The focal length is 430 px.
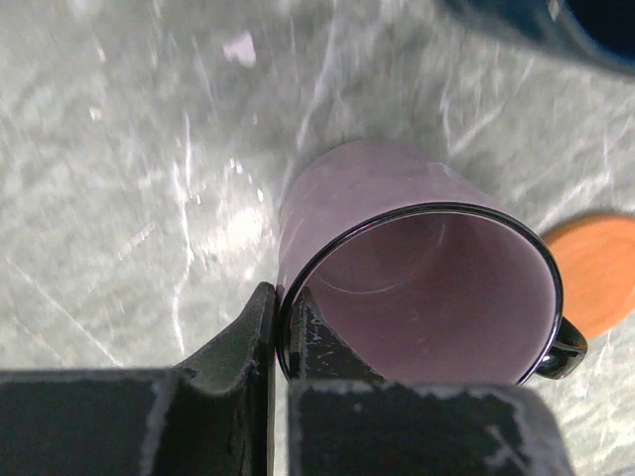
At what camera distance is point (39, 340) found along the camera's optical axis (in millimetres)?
217

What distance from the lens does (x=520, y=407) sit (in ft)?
0.108

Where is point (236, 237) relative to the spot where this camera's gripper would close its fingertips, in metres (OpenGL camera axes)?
(-0.029, 0.019, -0.056)

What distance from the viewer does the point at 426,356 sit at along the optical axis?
0.171 m

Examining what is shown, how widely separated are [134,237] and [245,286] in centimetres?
5.9

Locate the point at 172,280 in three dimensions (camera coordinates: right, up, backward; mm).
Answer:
(-73, -21, -211)

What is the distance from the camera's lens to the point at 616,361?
30.0 centimetres

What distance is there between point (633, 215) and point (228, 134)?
0.721ft

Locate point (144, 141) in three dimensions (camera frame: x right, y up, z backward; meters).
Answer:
(-0.072, 0.040, -0.176)

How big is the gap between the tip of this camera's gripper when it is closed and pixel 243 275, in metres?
0.073

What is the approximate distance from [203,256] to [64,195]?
66 millimetres

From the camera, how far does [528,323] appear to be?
14.6cm

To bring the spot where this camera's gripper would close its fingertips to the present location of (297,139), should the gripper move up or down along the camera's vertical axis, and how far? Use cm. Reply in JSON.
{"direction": "up", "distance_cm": 6.1}

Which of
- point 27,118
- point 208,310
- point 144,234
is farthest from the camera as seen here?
point 208,310

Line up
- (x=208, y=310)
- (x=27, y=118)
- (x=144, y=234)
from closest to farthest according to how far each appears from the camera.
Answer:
1. (x=27, y=118)
2. (x=144, y=234)
3. (x=208, y=310)

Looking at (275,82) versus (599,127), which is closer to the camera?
(275,82)

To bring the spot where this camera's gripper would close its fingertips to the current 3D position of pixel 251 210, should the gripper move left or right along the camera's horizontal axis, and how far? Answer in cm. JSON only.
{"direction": "left", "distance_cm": 2.1}

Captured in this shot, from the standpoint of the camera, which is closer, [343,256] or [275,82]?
[275,82]

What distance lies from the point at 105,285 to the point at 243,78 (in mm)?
120

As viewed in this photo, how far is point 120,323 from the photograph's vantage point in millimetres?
220

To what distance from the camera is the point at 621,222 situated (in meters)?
0.230

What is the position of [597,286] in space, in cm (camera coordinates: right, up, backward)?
(16.4, -2.8, -25.2)

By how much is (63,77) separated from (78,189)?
0.046m

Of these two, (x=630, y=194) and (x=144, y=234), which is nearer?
(x=144, y=234)

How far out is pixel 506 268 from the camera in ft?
0.507

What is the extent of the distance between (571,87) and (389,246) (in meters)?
0.108

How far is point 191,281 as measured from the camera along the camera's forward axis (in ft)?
0.700
